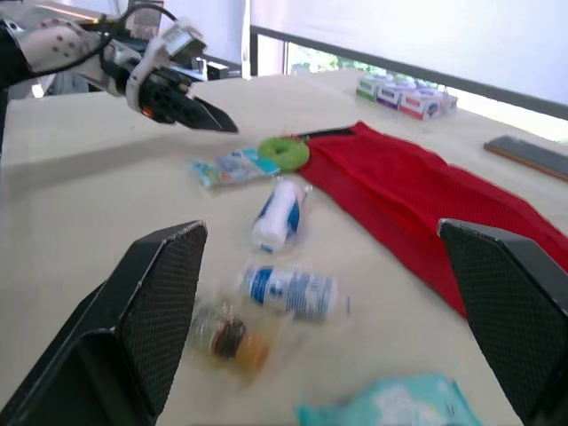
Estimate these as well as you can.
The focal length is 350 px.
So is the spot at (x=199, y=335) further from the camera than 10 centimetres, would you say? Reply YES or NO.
YES

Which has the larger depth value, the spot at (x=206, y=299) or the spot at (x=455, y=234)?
the spot at (x=206, y=299)

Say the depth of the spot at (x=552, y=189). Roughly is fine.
43 centimetres

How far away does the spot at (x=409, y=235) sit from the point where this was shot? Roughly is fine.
32 centimetres

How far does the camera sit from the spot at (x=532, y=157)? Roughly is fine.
49 centimetres

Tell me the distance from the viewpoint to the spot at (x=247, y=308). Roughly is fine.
26 centimetres

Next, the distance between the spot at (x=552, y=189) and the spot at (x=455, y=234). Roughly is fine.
44 centimetres

